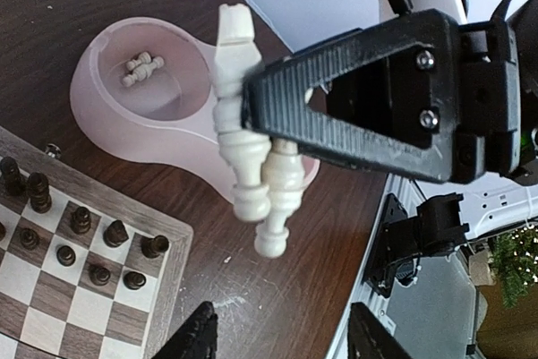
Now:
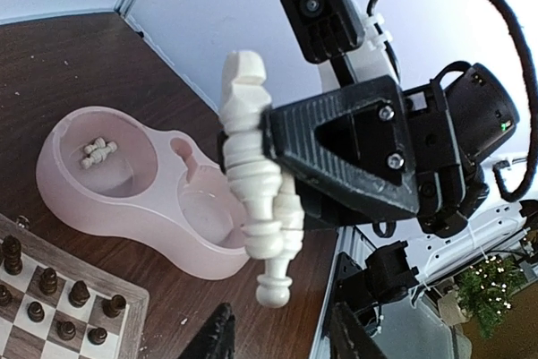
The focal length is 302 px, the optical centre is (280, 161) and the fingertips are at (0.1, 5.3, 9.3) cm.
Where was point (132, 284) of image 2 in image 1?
[174, 219]
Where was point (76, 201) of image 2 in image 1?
[115, 125]
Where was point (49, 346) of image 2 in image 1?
[81, 292]
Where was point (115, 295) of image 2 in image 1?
[157, 236]
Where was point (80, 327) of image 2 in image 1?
[115, 270]
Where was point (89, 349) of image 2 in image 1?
[125, 295]
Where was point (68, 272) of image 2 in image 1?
[104, 207]
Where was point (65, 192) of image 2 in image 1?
[103, 115]
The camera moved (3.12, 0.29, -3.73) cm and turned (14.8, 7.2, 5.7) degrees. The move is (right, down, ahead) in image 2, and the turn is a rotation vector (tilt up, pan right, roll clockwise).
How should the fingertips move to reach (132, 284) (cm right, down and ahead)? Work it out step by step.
In image 1: (174, 219)
Lens distortion: too large to triangulate
Estimated depth: about 25.5 cm
Right of the camera: about -14.6 cm
Down from the camera: about 12.1 cm
Offset = (right, down, depth) - fingertips = (-14.6, 12.1, 25.5) - (0.1, 5.3, 9.3) = (-14.7, 6.8, 16.2) cm
Would closing now pinch that exact spot? no
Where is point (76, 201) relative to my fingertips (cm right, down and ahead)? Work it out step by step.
In image 1: (115, 125)
Lens distortion: too large to triangulate
Estimated depth: about 25.0 cm
Right of the camera: about -20.2 cm
Down from the camera: about 4.0 cm
Offset = (right, down, depth) - fingertips = (-20.2, 4.0, 25.0) - (0.1, 5.3, 9.3) = (-20.3, -1.3, 15.7) cm
Would closing now pinch that exact spot? no
